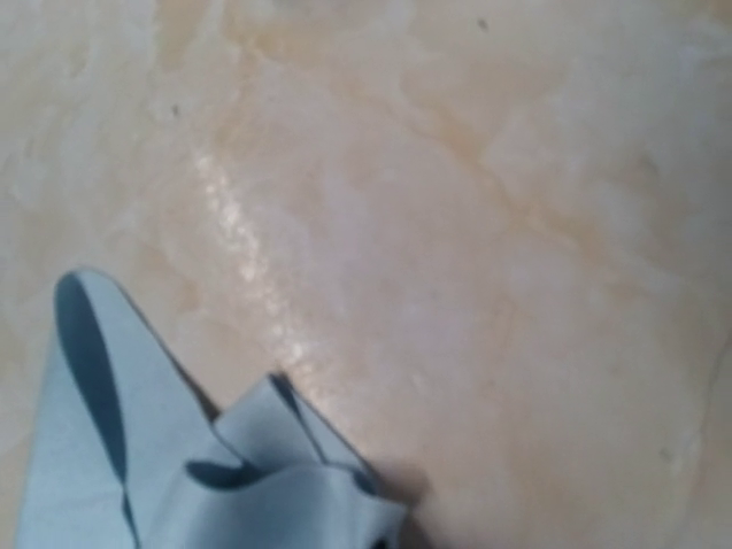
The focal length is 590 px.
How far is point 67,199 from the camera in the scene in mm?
125

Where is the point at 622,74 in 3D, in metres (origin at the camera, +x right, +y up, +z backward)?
(0.044, 0.034, -0.093)

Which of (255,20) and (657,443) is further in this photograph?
(255,20)

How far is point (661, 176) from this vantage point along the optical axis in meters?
0.090

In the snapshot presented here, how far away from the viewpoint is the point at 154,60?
122 mm

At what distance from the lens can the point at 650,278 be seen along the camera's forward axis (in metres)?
0.089

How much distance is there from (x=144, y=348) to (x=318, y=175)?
1.94 inches

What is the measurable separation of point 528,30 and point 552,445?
7.2 cm

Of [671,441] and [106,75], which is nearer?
[671,441]

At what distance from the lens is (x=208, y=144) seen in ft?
0.377

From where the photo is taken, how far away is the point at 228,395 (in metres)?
0.108

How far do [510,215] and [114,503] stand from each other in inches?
3.75

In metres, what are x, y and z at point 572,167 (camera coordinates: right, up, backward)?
(0.035, 0.018, -0.094)

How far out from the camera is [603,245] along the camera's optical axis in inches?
3.61

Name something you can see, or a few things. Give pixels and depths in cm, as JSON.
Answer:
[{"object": "crumpled blue cloth", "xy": [207, 482], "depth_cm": 10.1}]

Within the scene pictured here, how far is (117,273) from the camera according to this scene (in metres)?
0.118

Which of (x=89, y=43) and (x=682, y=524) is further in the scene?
(x=89, y=43)

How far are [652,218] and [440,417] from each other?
0.157 ft
